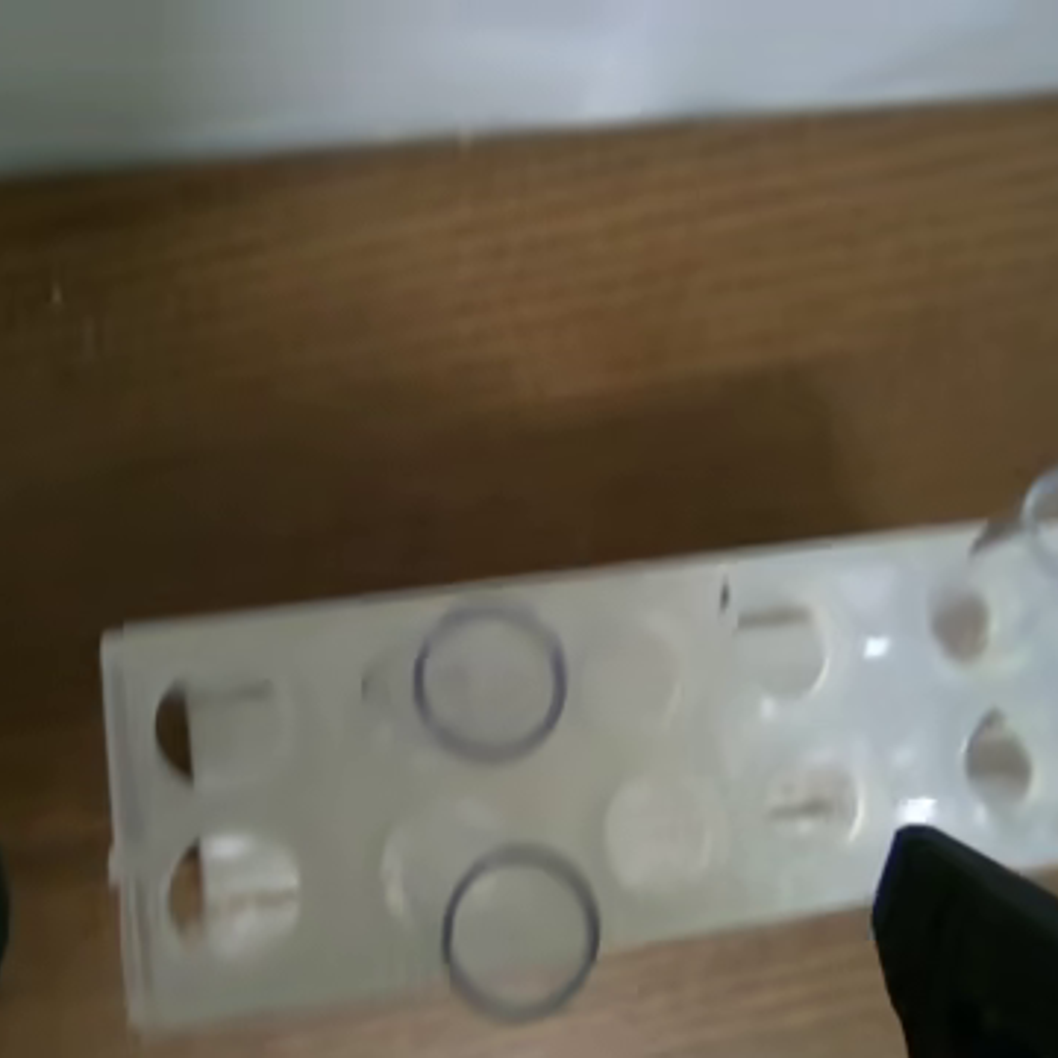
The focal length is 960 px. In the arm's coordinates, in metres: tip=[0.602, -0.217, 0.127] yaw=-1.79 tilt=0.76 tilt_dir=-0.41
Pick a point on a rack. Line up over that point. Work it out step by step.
Rack: at (659, 780)
Going straight down, the gripper lands at: (403, 859)
Offset right in the picture ≈ 0.037 m
Offset up in the picture ≈ 0.012 m
Picture right, in the arm's axes = (cos(yaw), sin(yaw)) = (cos(-1.79), sin(-1.79)) = (-0.217, -0.976)
Picture up, in the arm's axes = (-sin(yaw), cos(yaw)) = (0.976, -0.217)
Move = offset right × picture right + offset up × picture up = 0.037 × (-0.217, -0.976) + 0.012 × (0.976, -0.217) = (0.004, -0.039) m
Goal = tip + move = (0.602, -0.217) + (0.004, -0.039) = (0.606, -0.256) m
Length of the move = √(0.004² + (-0.039)²) = 0.039 m
Lined up already (within 0.02 m)? 0.039 ≥ 0.02, so no
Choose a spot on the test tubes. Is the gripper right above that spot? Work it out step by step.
Test tubes: at (492, 677)
Going straight down, the gripper lands at: (403, 859)
Offset right in the picture ≈ 0.012 m
Offset up in the picture ≈ 0.026 m
Picture right, in the arm's axes = (cos(yaw), sin(yaw)) = (cos(-1.79), sin(-1.79)) = (-0.217, -0.976)
Picture up, in the arm's axes = (-sin(yaw), cos(yaw)) = (0.976, -0.217)
Move = offset right × picture right + offset up × picture up = 0.012 × (-0.217, -0.976) + 0.026 × (0.976, -0.217) = (0.023, -0.017) m
Goal = tip + move = (0.602, -0.217) + (0.023, -0.017) = (0.625, -0.234) m
Length of the move = √(0.023² + (-0.017)²) = 0.029 m
Lined up (within 0.02 m)? 0.029 ≥ 0.02, so no
